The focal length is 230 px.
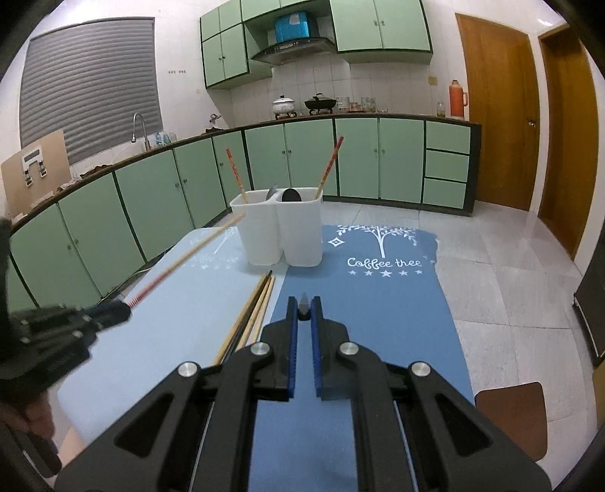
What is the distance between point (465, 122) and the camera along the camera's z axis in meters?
1.229

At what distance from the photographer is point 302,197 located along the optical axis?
16.09 inches

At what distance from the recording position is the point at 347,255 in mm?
424

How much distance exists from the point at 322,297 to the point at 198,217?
1.697 metres

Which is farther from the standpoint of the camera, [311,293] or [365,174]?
[365,174]

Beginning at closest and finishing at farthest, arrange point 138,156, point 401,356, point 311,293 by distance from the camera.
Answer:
point 401,356 < point 311,293 < point 138,156

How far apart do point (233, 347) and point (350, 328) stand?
153 millimetres

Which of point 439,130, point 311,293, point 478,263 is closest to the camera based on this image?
point 311,293

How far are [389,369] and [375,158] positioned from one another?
74.81 inches

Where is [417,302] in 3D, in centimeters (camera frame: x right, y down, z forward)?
(16.8, 8.3, 30.3)

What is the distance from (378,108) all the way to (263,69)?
1304 millimetres

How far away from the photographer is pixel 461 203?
1561 millimetres

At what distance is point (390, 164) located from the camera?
169.2 cm

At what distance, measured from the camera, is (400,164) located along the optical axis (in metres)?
1.654

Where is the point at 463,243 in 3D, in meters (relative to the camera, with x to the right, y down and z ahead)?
(1.082, -0.020, 1.289)

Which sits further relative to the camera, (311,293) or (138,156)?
(138,156)

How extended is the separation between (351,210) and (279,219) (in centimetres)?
158.4

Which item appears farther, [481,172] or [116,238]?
[481,172]

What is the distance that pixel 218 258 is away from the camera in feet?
1.523

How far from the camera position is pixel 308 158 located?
77.59 inches

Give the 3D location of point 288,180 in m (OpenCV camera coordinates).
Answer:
(-0.139, -0.632, 2.184)

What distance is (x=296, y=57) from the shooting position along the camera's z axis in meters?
1.842

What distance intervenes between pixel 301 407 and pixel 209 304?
22.2 cm
